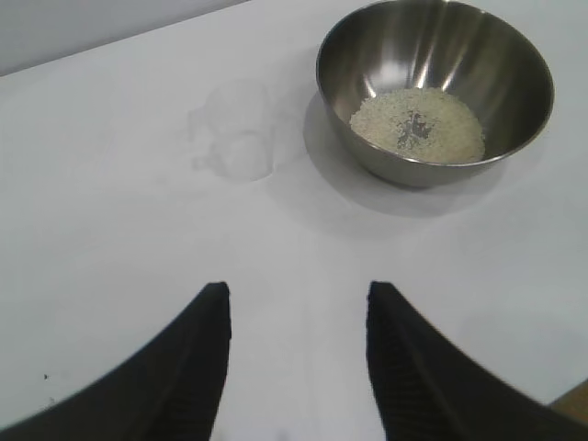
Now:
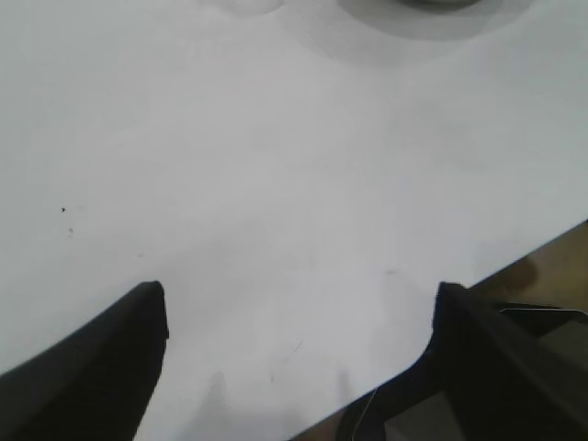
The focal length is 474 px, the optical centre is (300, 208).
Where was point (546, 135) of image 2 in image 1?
[502, 318]
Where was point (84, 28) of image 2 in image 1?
[79, 188]
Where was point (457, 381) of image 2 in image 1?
on the gripper
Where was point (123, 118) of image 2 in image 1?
[109, 284]
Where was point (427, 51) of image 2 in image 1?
[396, 229]
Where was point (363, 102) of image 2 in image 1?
[337, 276]
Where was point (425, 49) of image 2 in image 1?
[394, 226]
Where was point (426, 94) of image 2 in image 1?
[395, 271]
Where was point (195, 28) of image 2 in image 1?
[184, 193]
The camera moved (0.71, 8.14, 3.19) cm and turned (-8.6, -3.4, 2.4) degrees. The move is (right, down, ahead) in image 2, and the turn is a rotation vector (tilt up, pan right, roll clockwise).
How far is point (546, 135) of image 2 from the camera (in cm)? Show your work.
Same point in image 1: (502, 318)
Lens distortion: small
Corrected for the turn = (502, 318) rotated by (8.6, 3.4, -2.4) degrees = (534, 238)
Disparity in y = 238 - 135 = 103 px
Pixels from centre = 238 - 208 = 30 px
Depth = (focal length * move down - pixels from centre * move ahead) / disparity = (474 * 8.14 - 30 * 3.19) / 103 = (3858.36 - 95.7) / 103 = 3762.66 / 103 = 36.5 cm
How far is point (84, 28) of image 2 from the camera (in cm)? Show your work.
Same point in image 1: (79, 188)
Lens distortion: small
Corrected for the turn = (79, 188) rotated by (8.6, 3.4, -2.4) degrees = (107, 126)
Disparity in y = 126 - 28 = 98 px
Pixels from centre = 126 - 208 = -82 px
Depth = (focal length * move down - pixels from centre * move ahead) / disparity = (474 * 8.14 - (-82) * 3.19) / 98 = (3858.36 - (-261.58)) / 98 = 4119.94 / 98 = 42.0 cm
